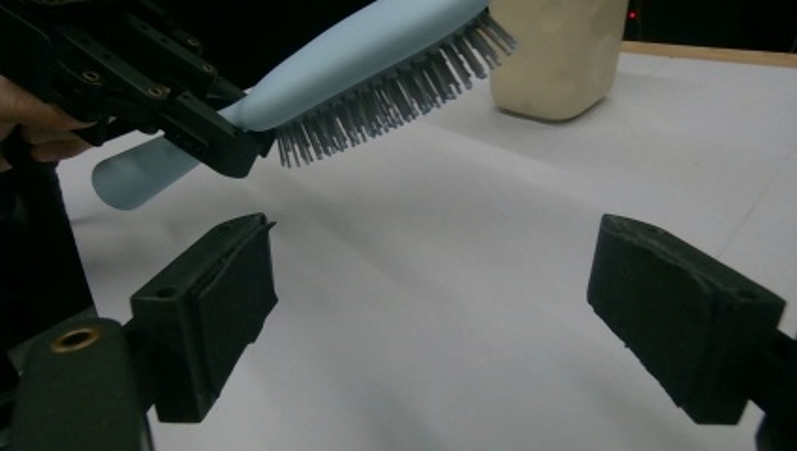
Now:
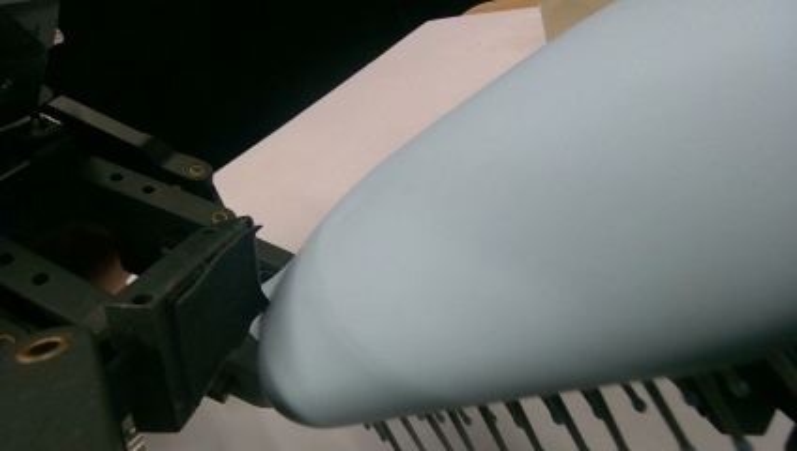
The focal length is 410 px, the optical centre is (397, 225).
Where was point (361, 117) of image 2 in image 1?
hidden
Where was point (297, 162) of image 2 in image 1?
hidden
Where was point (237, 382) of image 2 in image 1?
on the gripper
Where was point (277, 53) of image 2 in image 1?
[246, 25]
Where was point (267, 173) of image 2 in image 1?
hidden
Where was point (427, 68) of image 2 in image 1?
hidden
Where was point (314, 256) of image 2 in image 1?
moved
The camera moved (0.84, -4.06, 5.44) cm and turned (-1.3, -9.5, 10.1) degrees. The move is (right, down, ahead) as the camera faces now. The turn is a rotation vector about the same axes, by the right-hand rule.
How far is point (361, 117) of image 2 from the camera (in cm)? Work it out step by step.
Match in image 1: hidden, so can't triangulate
Depth by eye ≈ 40.8 cm
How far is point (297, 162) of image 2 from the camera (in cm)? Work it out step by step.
Match in image 1: hidden, so can't triangulate
Depth by eye ≈ 38.6 cm
